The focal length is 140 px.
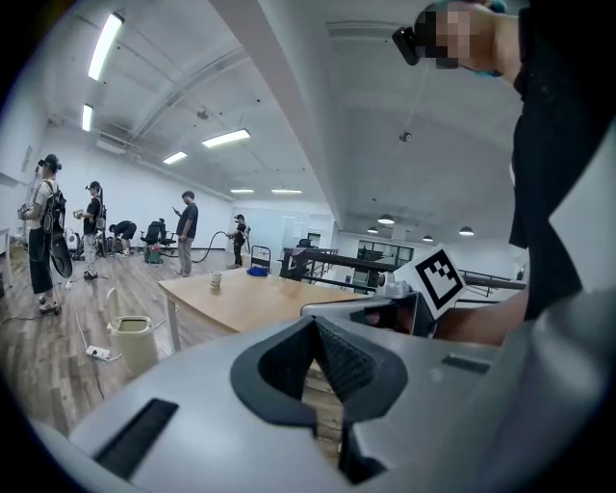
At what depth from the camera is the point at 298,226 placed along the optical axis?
622.8 cm

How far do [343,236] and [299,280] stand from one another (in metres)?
5.89

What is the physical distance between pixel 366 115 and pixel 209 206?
679.3cm

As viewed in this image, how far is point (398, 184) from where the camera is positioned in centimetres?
408.9

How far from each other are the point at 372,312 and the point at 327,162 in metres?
2.18

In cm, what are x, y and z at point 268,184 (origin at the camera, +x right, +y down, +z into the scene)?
(-198.2, -283.3, 637.1)

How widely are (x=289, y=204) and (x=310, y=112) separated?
5465 millimetres

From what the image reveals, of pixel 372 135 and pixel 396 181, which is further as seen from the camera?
pixel 396 181

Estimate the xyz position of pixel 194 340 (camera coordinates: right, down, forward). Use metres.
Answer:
(-1.120, 0.928, 1.037)

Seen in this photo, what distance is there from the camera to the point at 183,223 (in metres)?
2.24

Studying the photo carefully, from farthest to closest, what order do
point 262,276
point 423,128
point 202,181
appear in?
point 202,181
point 423,128
point 262,276

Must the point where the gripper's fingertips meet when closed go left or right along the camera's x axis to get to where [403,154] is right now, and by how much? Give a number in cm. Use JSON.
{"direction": "right", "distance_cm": 220.3}

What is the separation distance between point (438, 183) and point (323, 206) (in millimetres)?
4288

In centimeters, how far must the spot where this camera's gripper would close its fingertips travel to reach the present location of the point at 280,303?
70.1

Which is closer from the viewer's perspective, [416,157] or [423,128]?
[423,128]

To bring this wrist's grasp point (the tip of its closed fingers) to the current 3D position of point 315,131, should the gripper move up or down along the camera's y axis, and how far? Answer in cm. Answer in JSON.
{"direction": "up", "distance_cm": 118.1}

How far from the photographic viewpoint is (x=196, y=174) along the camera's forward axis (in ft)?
15.13

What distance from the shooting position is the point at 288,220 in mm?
6320

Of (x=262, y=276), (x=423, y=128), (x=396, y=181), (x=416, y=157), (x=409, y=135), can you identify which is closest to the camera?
(x=262, y=276)

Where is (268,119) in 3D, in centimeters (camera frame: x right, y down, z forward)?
(-97.3, -287.3, 266.0)

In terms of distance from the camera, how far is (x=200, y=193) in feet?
17.15

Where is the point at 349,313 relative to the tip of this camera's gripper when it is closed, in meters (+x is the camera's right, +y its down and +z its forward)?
(0.037, 0.025, 0.044)

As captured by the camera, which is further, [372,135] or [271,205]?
[271,205]

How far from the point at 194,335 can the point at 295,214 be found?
5.68 meters

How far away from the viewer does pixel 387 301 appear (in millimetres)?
148

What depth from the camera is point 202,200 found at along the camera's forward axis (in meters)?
5.39

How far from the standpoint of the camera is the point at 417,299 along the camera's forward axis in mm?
135
